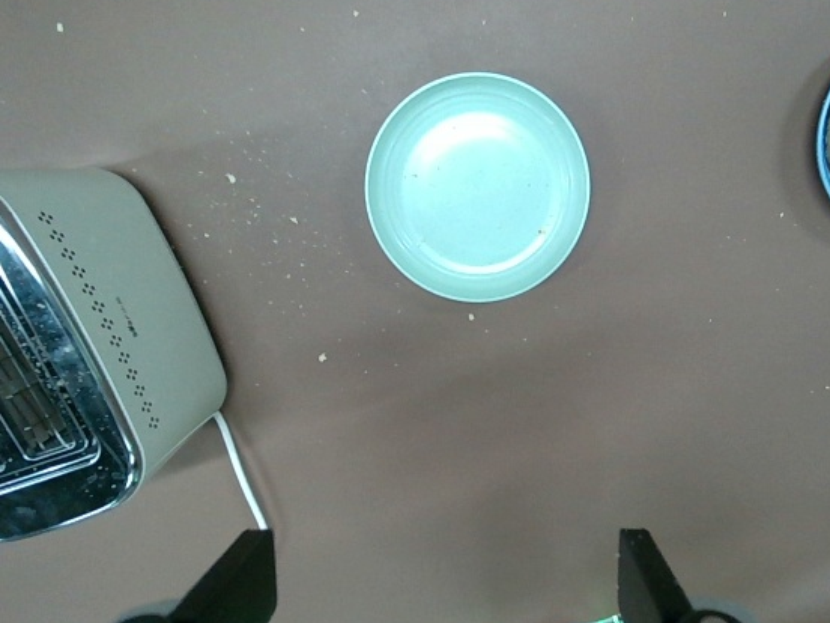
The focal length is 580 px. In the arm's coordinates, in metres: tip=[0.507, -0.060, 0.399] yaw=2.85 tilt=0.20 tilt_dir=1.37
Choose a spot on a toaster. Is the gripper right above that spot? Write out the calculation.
Toaster: at (112, 370)
Where the gripper would land: (466, 266)
Error right in the picture ≈ -0.242 m
Error up in the picture ≈ -0.036 m
Picture right, in the arm's axes = (cos(yaw), sin(yaw)) = (cos(2.85), sin(2.85)) = (-0.958, 0.287)
Picture up, in the arm's axes = (-sin(yaw), cos(yaw)) = (-0.287, -0.958)
Move = error right × picture right + error up × picture up = -0.242 × (-0.958, 0.287) + (-0.036) × (-0.287, -0.958) = (0.242, -0.035) m
Target = tip + move = (0.507, -0.060) + (0.242, -0.035) = (0.749, -0.095) m
Length of the move = √(0.242² + (-0.035)²) = 0.245 m
Lined up (within 0.02 m)? 0.245 ≥ 0.02, so no
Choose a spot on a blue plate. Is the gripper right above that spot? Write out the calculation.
Blue plate: at (475, 182)
Where the gripper would land: (466, 266)
Error right in the picture ≈ 0.011 m
Error up in the picture ≈ 0.075 m
Picture right, in the arm's axes = (cos(yaw), sin(yaw)) = (cos(2.85), sin(2.85)) = (-0.958, 0.287)
Picture up, in the arm's axes = (-sin(yaw), cos(yaw)) = (-0.287, -0.958)
Move = error right × picture right + error up × picture up = 0.011 × (-0.958, 0.287) + 0.075 × (-0.287, -0.958) = (-0.032, -0.069) m
Target = tip + move = (0.507, -0.060) + (-0.032, -0.069) = (0.475, -0.129) m
Length of the move = √((-0.032)² + (-0.069)²) = 0.076 m
Lined up (within 0.02 m)? 0.076 ≥ 0.02, so no
